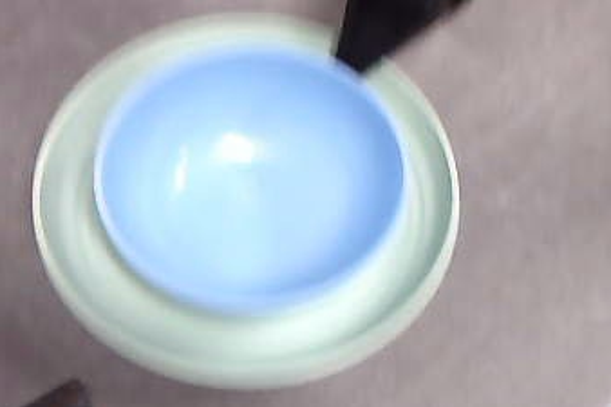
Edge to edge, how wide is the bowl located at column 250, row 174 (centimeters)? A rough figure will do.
15
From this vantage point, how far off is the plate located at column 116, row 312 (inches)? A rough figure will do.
15
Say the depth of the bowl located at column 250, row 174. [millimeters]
426
